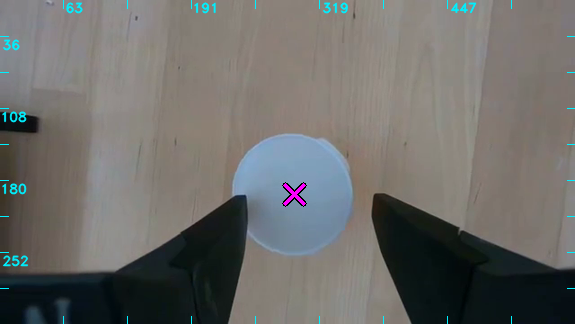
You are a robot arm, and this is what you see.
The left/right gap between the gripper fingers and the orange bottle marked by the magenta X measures 0.3 inches to the left.
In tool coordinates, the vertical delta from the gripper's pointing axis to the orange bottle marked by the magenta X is 0.3 inches up.
